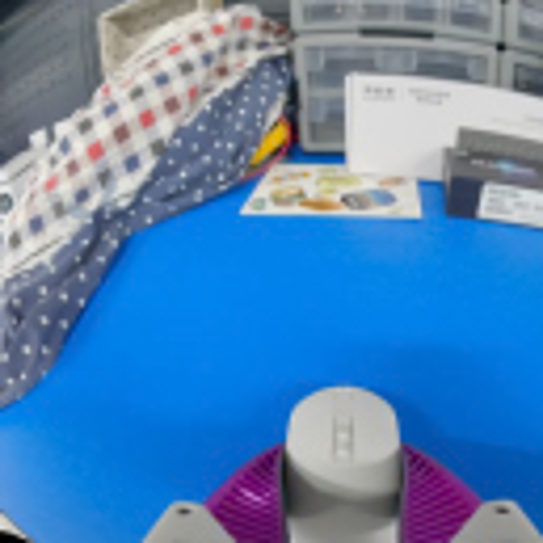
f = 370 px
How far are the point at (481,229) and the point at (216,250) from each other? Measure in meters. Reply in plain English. I get 0.285 meters.
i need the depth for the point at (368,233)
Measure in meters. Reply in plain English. That's 0.366 meters.
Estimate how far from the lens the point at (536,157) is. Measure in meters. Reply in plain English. Somewhere near 0.367 meters.
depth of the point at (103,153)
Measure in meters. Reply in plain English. 0.382 meters or so.
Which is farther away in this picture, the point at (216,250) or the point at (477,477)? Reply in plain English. The point at (216,250).
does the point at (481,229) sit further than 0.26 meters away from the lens yes
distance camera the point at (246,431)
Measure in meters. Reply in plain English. It's about 0.217 meters away.
